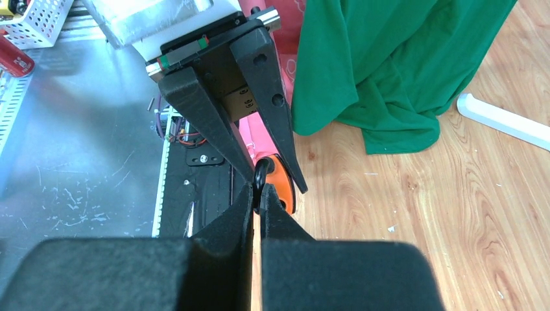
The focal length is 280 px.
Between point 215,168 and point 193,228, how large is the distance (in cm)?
10.8

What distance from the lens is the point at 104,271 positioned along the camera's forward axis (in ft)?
0.10

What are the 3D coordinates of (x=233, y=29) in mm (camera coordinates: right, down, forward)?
(-20, -66, 148)

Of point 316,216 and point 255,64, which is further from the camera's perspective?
point 316,216

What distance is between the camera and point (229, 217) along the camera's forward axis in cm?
9.5

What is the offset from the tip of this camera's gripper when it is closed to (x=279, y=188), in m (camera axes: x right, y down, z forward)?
(0.011, 0.004, 0.040)

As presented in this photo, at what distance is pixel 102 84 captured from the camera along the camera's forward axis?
23.77 inches

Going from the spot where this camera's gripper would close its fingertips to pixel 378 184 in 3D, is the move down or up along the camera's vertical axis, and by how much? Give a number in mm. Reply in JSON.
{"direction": "down", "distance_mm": 31}

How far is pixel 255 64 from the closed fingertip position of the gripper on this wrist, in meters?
0.07

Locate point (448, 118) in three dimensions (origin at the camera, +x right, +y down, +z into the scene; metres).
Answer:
(0.320, -0.064, 0.502)

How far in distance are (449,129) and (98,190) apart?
638 mm

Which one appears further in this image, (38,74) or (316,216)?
(38,74)

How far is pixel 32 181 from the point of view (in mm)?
518

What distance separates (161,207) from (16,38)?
55.7cm

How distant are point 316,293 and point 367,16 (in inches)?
14.76

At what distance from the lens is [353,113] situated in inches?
19.95

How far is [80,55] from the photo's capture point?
2.121 ft

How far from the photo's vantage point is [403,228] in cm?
43.1

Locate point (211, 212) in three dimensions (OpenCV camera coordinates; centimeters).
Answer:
(-10.1, 9.8, 46.6)

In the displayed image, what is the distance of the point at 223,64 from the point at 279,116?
47mm

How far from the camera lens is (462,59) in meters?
0.46

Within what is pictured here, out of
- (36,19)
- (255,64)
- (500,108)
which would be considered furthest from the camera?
(36,19)

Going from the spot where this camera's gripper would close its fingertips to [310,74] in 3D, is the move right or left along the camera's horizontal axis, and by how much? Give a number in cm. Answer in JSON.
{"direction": "right", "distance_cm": 4.9}

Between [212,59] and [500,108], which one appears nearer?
[212,59]

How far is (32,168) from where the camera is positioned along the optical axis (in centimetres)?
53.0

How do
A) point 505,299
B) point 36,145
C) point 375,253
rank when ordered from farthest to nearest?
point 36,145, point 505,299, point 375,253

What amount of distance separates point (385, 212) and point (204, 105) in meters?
0.38
